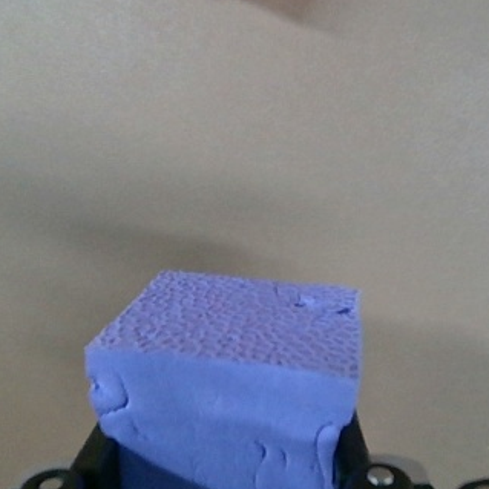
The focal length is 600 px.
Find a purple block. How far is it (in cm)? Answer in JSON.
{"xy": [224, 377], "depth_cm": 12.5}
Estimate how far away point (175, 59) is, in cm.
28.8
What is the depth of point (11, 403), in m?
0.315
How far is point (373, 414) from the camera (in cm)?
28.2
